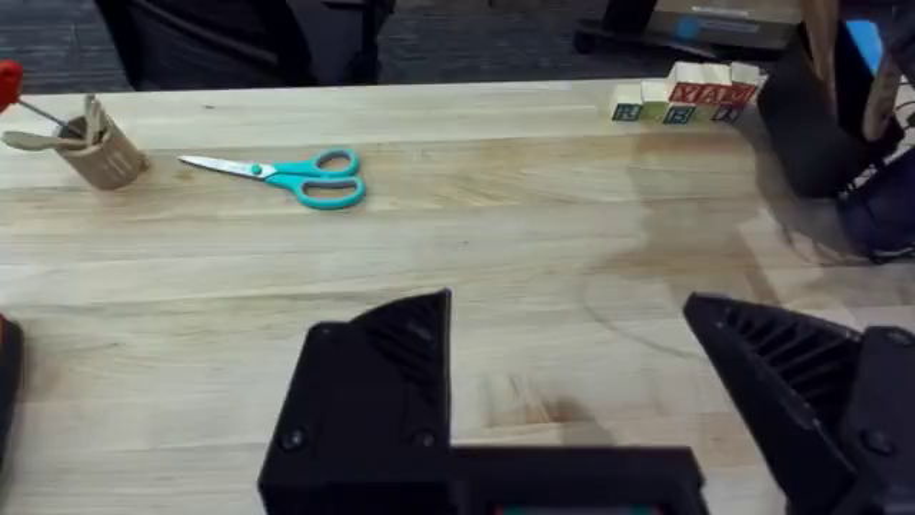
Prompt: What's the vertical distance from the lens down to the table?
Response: 47.5 centimetres

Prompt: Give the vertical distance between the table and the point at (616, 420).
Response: 0.0 centimetres

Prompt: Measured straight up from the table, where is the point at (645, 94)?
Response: 3.0 centimetres

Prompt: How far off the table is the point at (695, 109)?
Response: 2.2 centimetres

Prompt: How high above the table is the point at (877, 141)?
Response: 12.1 centimetres

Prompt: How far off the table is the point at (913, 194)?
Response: 9.2 centimetres

